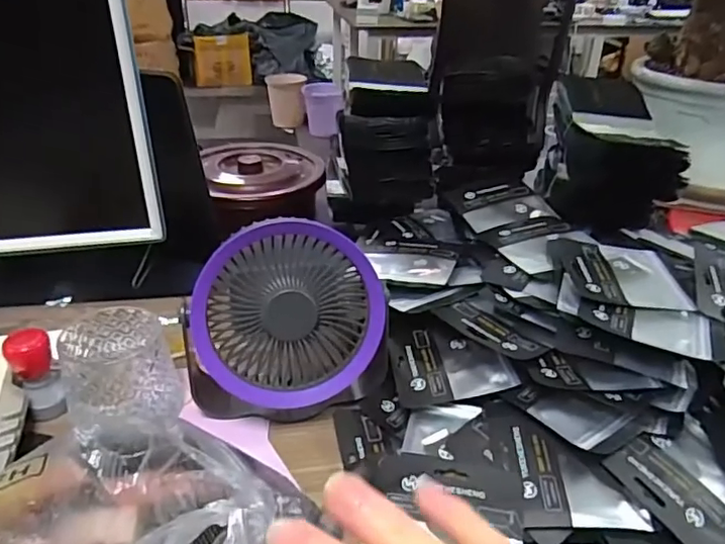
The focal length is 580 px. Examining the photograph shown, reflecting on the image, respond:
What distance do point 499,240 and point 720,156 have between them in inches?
16.71

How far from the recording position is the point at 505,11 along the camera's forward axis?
227.0 cm

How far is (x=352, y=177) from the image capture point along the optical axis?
0.714 m

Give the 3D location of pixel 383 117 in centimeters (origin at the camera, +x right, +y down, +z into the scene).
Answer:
(2.4, -18.0, 68.2)

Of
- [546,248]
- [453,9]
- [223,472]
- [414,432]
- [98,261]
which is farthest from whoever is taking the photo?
[453,9]

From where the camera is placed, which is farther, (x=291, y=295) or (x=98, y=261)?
(x=98, y=261)

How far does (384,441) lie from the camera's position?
1.561 feet

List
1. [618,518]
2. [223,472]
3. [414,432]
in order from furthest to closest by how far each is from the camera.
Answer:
[414,432]
[618,518]
[223,472]

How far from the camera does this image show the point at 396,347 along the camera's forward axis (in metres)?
0.527

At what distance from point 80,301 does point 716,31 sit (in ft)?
2.909

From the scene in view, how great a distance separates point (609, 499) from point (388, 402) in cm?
18.3

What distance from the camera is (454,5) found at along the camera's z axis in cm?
211.2

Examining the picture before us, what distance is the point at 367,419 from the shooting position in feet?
1.613

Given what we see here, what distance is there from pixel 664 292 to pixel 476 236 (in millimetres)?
200

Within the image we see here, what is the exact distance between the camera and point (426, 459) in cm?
43.1

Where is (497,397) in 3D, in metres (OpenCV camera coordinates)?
(0.109, 0.101, 0.472)

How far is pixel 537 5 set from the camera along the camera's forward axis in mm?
2400

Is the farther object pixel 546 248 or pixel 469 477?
pixel 546 248

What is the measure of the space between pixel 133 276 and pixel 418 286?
1.130ft

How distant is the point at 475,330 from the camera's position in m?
0.505

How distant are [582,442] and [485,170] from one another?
1.192 ft

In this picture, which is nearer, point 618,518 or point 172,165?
point 618,518

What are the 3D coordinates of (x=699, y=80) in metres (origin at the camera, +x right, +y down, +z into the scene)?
(0.472, -0.268, 0.819)
